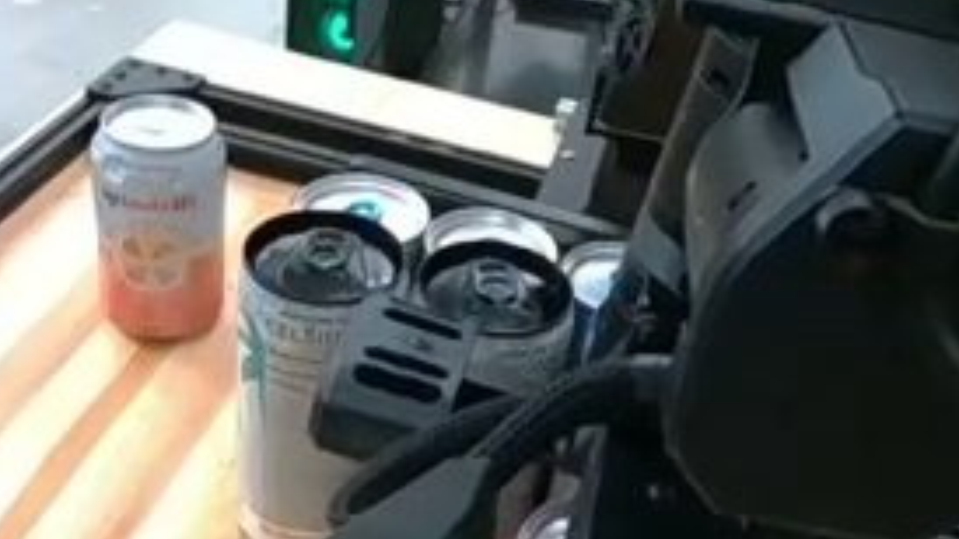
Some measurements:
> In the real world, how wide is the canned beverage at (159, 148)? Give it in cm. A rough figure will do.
6
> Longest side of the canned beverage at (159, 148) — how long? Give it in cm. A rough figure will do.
13
